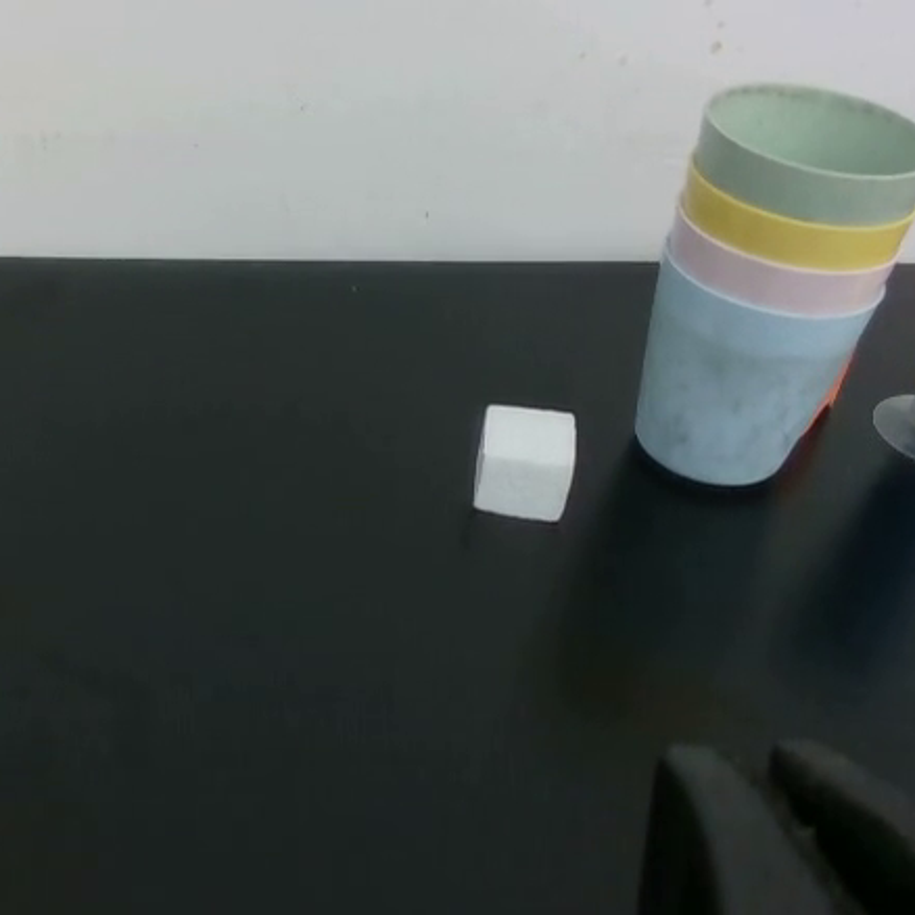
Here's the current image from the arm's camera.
Prompt: Which appears later when sweeping across the photo from right to left, the white block seen at (527, 448) or the yellow cup seen at (778, 239)?
a) the yellow cup b) the white block
Response: b

Prompt: In the camera's image, would moving the white block seen at (527, 448) straight to the right head it toward the pink cup seen at (740, 276)?
a) yes b) no
Response: a

Prompt: To move the yellow cup seen at (778, 239) closer to the middle of the picture, which way would it have to go, right or left?
a) left b) right
Response: a

Prompt: Which image direction, right or left, takes a centred tool toward the pink cup seen at (740, 276)?
a) right b) left
Response: a

Prompt: If the two vertical halves of the frame changed places, would the green cup seen at (811, 155) be found to the left of the centre line?
a) yes b) no
Response: a

